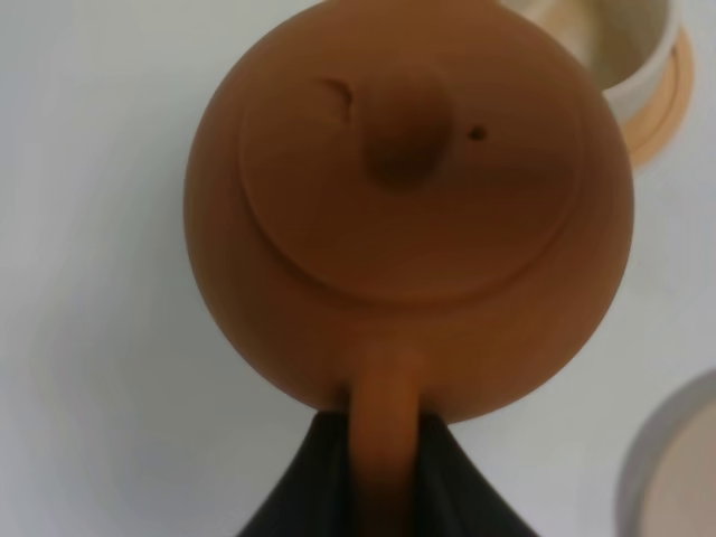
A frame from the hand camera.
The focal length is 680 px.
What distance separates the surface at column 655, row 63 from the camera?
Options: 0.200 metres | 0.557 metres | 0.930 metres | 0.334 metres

0.200 metres

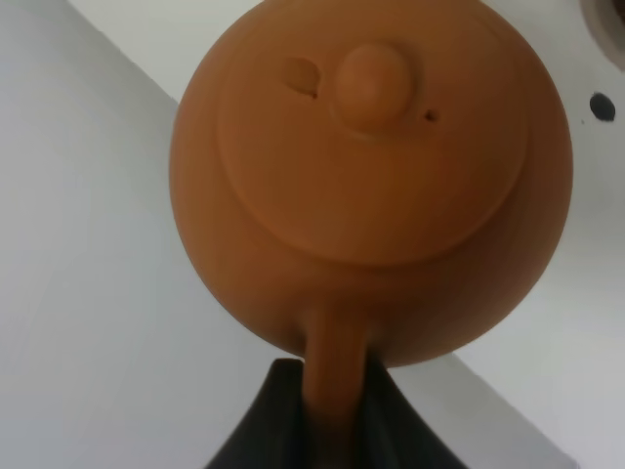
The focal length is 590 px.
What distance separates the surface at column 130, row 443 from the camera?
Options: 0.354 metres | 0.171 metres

0.354 metres

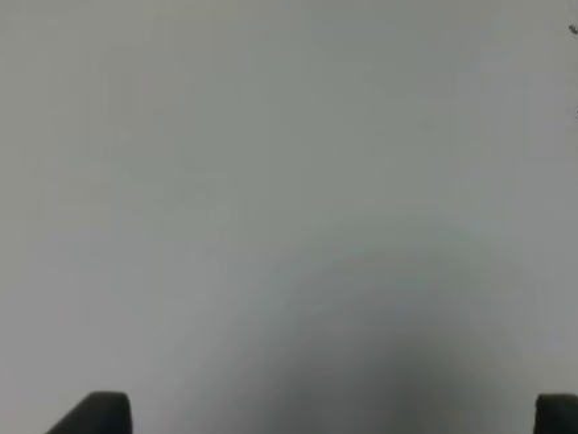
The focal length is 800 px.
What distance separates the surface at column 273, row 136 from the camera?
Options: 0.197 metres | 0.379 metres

0.379 metres

